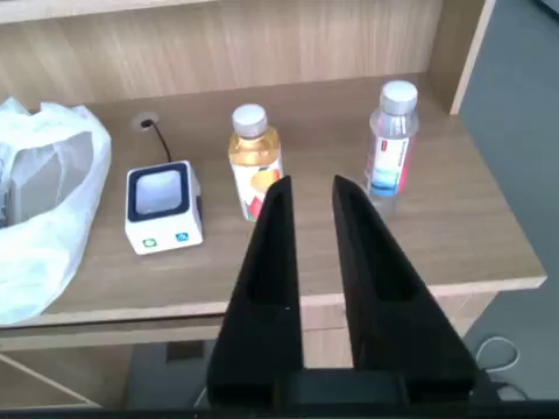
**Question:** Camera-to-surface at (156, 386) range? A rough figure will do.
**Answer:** It's roughly 106 centimetres from the lens.

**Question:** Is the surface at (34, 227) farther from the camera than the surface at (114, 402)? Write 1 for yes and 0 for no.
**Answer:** 0

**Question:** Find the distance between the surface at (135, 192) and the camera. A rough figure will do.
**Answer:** The depth is 54 centimetres.

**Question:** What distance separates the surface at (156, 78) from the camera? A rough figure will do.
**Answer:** That's 75 centimetres.

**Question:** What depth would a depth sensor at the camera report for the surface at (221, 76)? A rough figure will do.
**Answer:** I'd estimate 75 centimetres.

